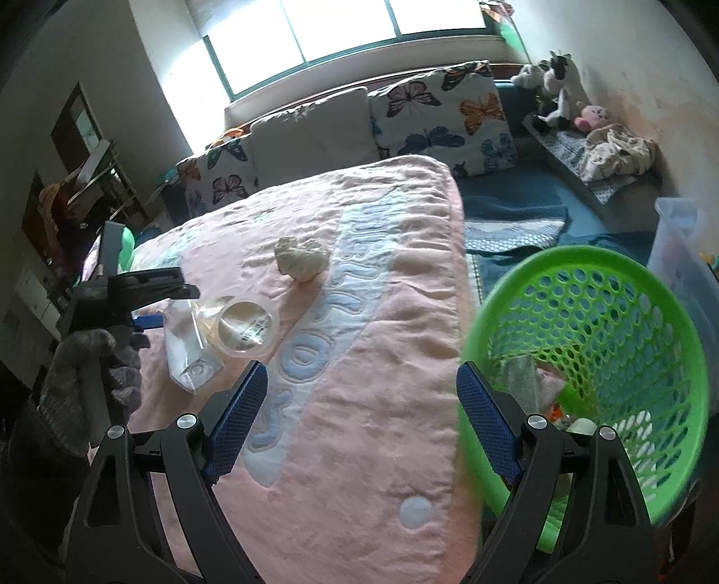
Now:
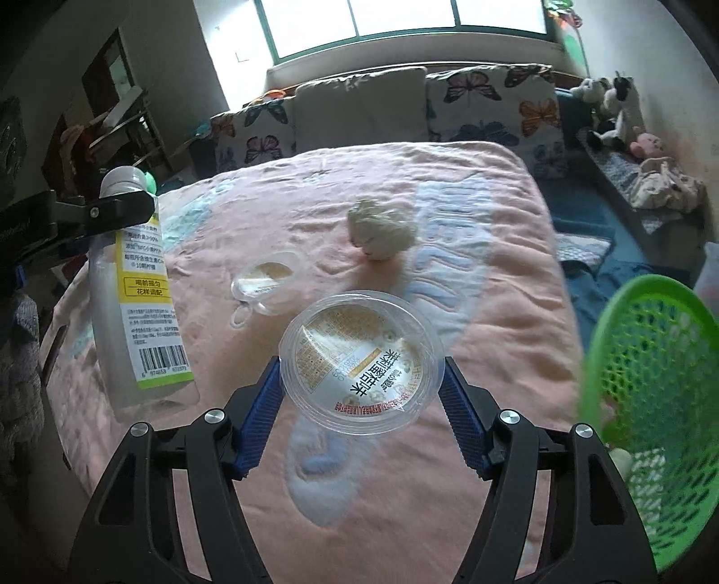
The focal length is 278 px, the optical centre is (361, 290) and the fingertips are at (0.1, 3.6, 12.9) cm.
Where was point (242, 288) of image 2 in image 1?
[204, 315]
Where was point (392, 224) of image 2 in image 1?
[304, 252]
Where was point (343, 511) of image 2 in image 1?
[278, 472]
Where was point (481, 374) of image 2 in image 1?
[374, 360]
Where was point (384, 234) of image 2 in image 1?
[298, 261]
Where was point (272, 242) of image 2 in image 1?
[229, 279]
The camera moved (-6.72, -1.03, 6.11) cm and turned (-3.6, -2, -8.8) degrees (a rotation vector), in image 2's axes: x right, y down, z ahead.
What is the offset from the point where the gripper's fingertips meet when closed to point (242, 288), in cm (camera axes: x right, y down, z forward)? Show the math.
Same point in image 1: (204, 315)
Lens distortion: too large to triangulate
Depth by eye ≈ 21.8 cm
Right of the camera ≈ -10.0 cm
Down from the camera ≈ -0.1 cm
Offset = (right, down, depth) - fingertips = (-10.0, -0.1, 21.8) - (0.1, 3.6, 12.9) = (-10.1, -3.7, 8.9) cm
Is that point where the fingertips would close? no
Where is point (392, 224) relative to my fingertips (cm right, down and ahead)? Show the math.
Same point in image 1: (304, 252)
Lens distortion: small
Without the rotation = (304, 252) rotated by (3.6, 2, 8.8) degrees = (321, 227)
Disparity in x = 321 - 392 = -71 px
Pixels from centre = 321 - 361 = -40 px
Depth = (focal length * move right - pixels from centre * move ahead) / disparity = (278 * (-6.72) - (-40) * 6.11) / (-71) = (-1868.16 - (-244.4)) / (-71) = -1623.76 / (-71) = 22.9 cm
Right of the camera = (x - centre x) * depth / focal length = (392 - 361) * 22.9 / 278 = 2.6 cm
Down from the camera = (y - centre y) * depth / focal length = (224 - 290) * 22.9 / 278 = -5.4 cm
Offset = (right, down, depth) - fingertips = (2.6, -5.4, 22.9) - (0.1, 3.6, 12.9) = (2.5, -9.0, 10.0) cm
Is that point where the fingertips would close? no
